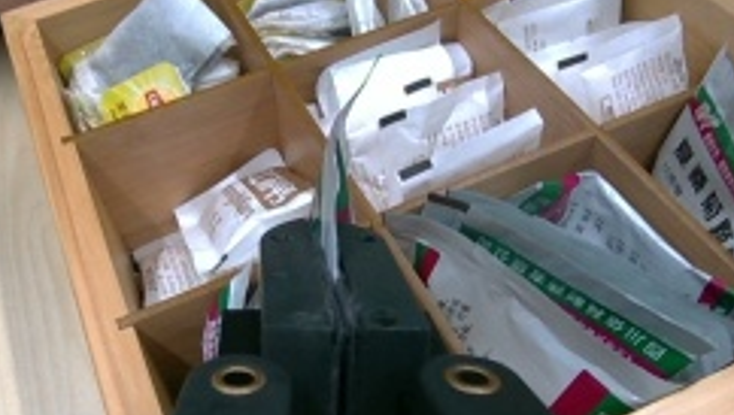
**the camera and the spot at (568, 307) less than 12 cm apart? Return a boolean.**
False

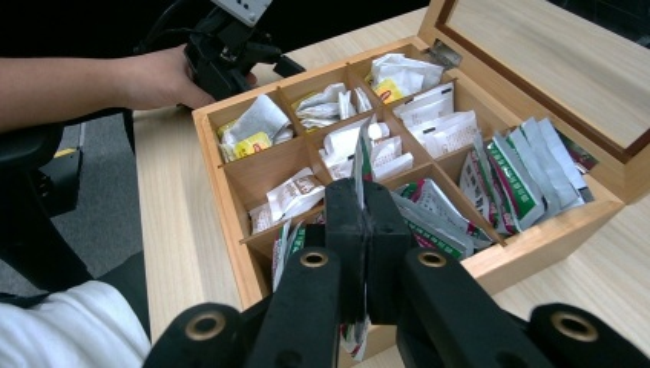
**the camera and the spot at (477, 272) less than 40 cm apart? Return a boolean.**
True

